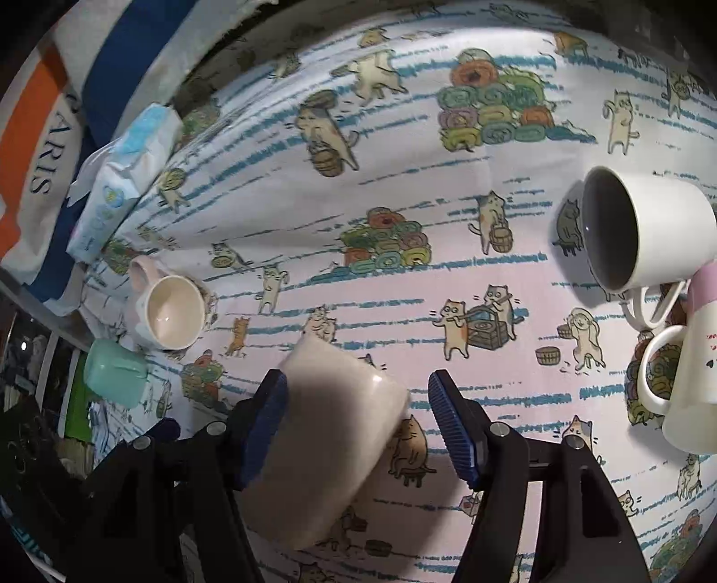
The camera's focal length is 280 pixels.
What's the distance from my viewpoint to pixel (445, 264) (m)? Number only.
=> 0.202
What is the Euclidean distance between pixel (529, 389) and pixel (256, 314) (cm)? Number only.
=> 24.0
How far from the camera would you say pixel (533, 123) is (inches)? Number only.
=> 4.4
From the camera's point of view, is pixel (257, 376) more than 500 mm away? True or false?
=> false
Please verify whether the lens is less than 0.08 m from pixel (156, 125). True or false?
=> false
